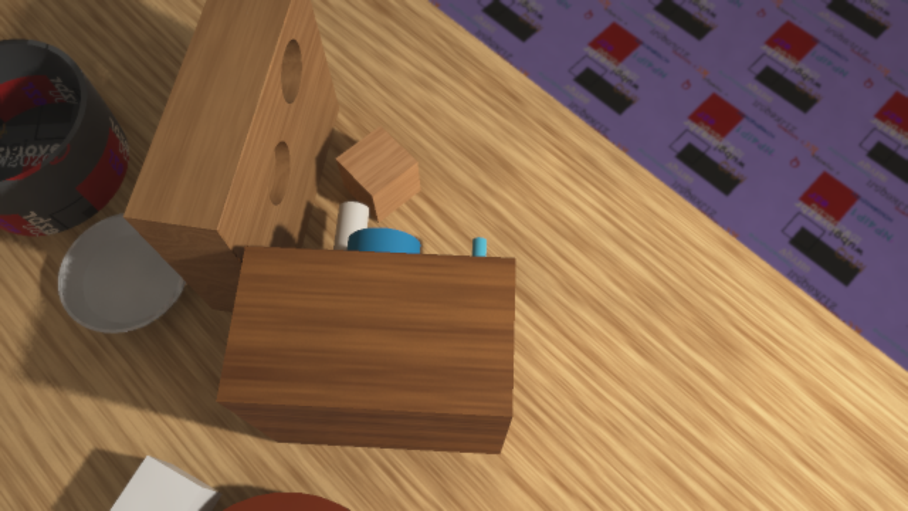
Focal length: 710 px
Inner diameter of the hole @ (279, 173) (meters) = 0.027 m
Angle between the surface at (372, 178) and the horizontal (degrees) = 0 deg
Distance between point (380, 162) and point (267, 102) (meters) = 0.074 m
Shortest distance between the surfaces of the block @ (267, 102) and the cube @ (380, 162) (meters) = 0.013 m
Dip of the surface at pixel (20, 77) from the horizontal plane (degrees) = 89 deg
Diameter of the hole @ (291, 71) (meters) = 0.026 m
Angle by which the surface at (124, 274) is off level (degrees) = 0 deg
